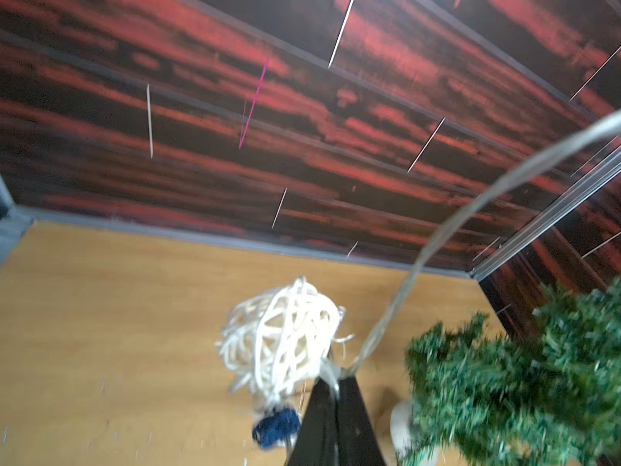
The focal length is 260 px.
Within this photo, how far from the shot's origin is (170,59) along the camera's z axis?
13.63 inches

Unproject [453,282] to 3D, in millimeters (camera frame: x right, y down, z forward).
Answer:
(454, 147, 791)

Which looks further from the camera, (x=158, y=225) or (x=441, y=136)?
(x=158, y=225)

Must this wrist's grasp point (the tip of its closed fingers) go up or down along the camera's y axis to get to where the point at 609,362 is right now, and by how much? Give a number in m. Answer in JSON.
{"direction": "down", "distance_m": 0.055}

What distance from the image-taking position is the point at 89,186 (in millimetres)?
465

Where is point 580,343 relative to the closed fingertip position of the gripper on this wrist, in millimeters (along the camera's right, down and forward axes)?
(249, 48, 134)

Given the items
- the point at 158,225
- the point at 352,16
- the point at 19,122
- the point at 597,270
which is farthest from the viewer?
the point at 597,270

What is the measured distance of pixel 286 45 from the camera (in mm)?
347

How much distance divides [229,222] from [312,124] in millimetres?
263

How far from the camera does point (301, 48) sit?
1.153 ft

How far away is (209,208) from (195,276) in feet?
0.409

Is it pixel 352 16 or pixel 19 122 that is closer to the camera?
pixel 352 16

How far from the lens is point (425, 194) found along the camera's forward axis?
0.581 meters

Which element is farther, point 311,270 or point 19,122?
point 311,270

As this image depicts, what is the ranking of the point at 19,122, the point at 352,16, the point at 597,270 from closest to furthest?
the point at 352,16
the point at 19,122
the point at 597,270

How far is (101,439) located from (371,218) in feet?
1.832

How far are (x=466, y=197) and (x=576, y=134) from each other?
9.30 inches

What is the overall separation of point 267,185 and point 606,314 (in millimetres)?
477

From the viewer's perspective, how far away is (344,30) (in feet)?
1.121

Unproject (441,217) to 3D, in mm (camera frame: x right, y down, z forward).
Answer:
(339, -37, 647)

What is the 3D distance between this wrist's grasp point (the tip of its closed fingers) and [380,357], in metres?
0.503

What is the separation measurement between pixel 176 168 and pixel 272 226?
0.214 m

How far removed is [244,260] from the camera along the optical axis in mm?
569

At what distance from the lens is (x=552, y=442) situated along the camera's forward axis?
24.9 cm

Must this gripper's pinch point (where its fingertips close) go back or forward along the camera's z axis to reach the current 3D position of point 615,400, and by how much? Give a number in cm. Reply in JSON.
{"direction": "forward", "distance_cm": 10.8}

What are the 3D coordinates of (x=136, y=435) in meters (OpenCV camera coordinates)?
(-0.221, 0.242, 0.348)

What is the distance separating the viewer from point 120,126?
1.308 feet
